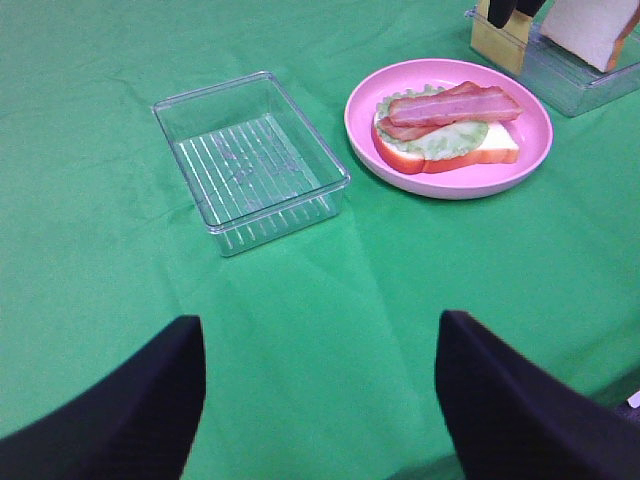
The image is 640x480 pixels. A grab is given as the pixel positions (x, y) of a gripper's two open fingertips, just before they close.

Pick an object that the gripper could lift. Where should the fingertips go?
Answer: [[279, 149], [333, 138]]

